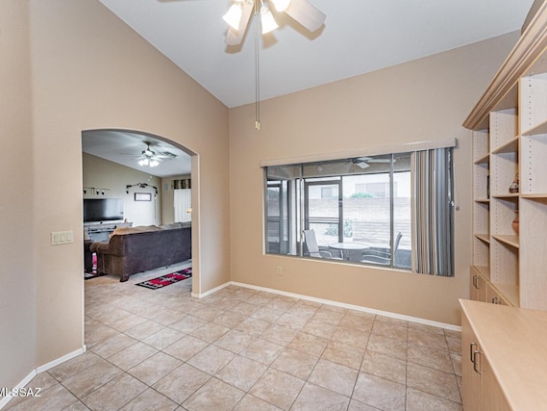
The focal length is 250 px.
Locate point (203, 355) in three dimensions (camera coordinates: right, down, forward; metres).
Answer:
(-0.68, 1.43, 2.31)

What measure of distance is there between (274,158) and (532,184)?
289cm

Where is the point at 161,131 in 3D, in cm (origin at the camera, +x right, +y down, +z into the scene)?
(-148, -97, 314)

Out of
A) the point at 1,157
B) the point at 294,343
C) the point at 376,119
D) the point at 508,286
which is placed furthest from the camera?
the point at 376,119

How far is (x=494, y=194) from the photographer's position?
2.17m

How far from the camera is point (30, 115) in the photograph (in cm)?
194

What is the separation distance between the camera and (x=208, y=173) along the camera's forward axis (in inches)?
153

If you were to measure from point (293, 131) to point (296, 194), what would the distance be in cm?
99

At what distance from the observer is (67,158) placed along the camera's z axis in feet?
7.22

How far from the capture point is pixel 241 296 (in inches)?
149

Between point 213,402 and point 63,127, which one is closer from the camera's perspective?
point 213,402

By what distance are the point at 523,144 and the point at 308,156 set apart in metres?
2.29

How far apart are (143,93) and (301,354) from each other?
341 cm

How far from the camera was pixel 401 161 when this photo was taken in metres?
3.17

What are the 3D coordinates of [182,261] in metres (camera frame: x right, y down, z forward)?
(-2.22, 1.34, 5.82)

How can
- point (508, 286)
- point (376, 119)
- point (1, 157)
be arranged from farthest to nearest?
point (376, 119)
point (508, 286)
point (1, 157)

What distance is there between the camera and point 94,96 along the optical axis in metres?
2.41

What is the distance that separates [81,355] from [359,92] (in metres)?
4.27

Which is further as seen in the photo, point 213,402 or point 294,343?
point 294,343

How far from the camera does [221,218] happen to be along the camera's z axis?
13.7 feet

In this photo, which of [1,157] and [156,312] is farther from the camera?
[156,312]

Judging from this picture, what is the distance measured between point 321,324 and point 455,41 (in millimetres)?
3419

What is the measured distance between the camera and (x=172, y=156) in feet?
21.7
